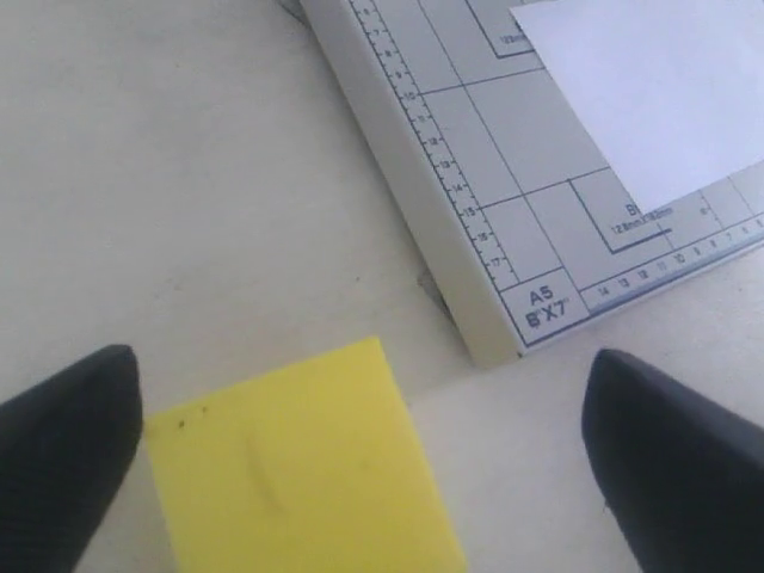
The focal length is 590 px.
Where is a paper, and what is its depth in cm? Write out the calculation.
Location: (293, 470)
Edge pixels: (172, 539), (423, 453)
Size in the image = √((423 - 172)² + (539 - 453)²) = 265 px
True size ≈ 6.0 cm
Depth = focal length · true size / size in the image = 590 · 6.0 / 265 = 13.4 cm
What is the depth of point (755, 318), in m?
0.269
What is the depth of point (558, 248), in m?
0.211
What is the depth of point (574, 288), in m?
0.207
